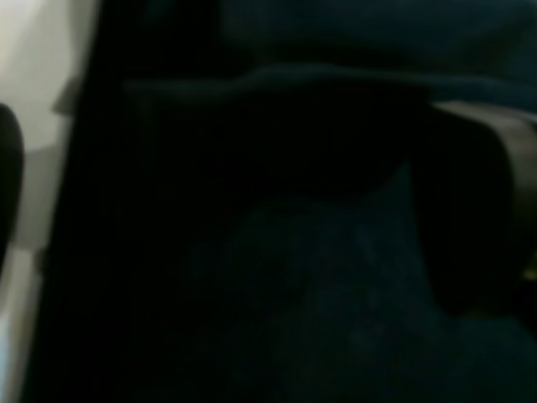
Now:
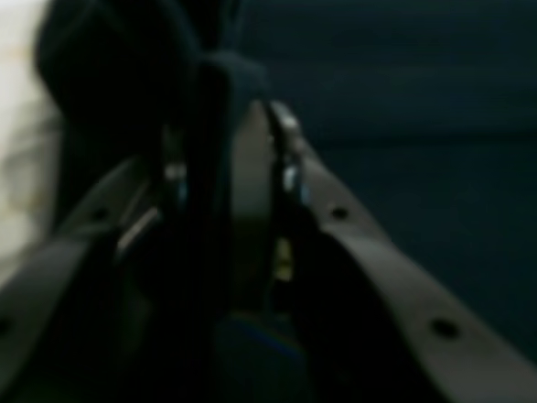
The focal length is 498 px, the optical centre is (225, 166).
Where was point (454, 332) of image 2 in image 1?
on the gripper
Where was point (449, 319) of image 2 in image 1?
on the gripper
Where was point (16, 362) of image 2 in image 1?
on the gripper
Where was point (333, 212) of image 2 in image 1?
on the gripper
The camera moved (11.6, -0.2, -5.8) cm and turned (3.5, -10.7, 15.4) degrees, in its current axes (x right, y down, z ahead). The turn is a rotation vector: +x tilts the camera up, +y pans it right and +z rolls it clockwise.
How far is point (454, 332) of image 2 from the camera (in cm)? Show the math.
Match in image 1: it moves with the camera, so can't triangulate
Depth by eye ≈ 6.3 cm
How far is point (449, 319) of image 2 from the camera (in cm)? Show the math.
Match in image 1: it moves with the camera, so can't triangulate
Depth by eye ≈ 6.4 cm
